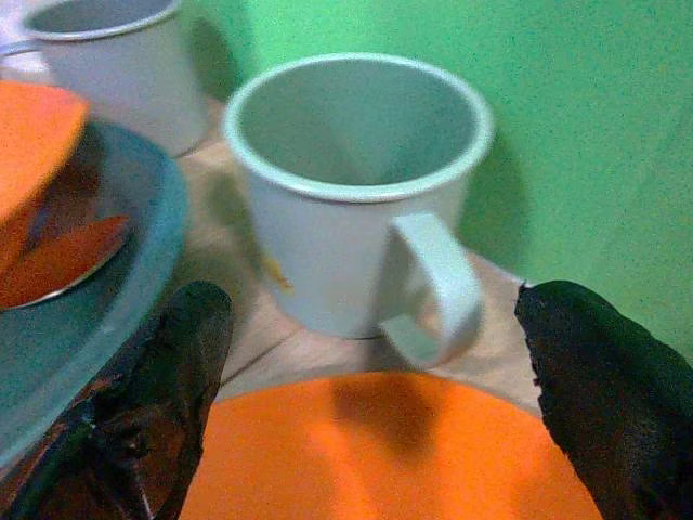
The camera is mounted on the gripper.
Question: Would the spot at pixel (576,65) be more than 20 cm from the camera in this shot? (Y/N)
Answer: N

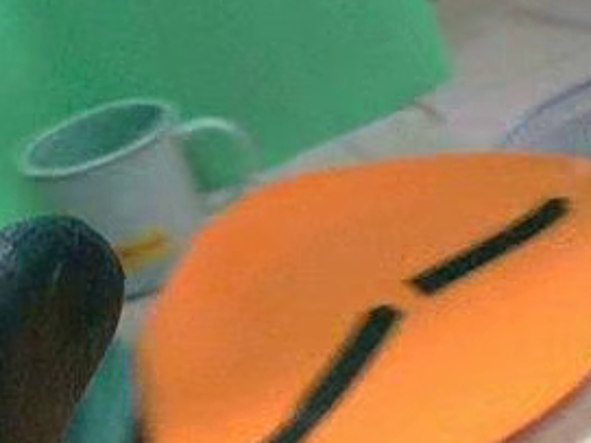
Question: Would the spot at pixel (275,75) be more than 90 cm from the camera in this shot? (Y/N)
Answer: N

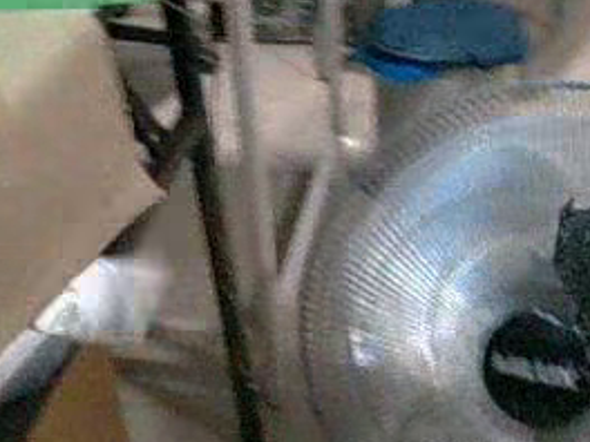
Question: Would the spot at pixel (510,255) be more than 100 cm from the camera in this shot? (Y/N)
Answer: N

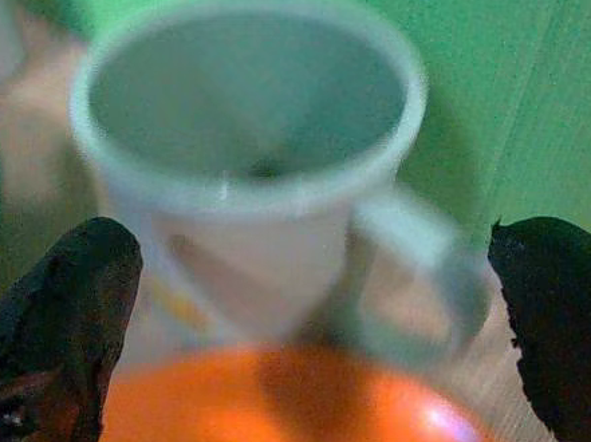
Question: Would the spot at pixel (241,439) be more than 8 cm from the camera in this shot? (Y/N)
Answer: Y

